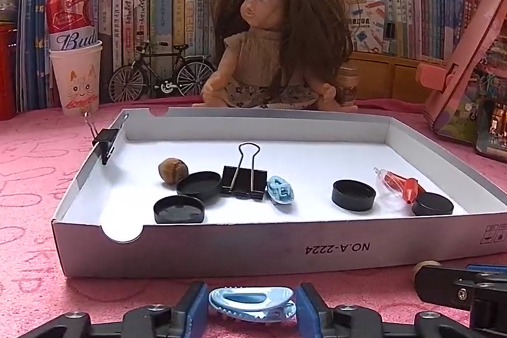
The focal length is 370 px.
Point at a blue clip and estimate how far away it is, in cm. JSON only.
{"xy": [250, 304], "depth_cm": 15.9}
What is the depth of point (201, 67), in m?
0.550
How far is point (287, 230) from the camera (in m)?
0.183
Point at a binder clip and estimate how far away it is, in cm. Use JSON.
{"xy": [238, 182], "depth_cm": 27.3}
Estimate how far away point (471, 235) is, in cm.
21.0
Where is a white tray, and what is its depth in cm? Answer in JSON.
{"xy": [107, 232], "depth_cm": 17.0}
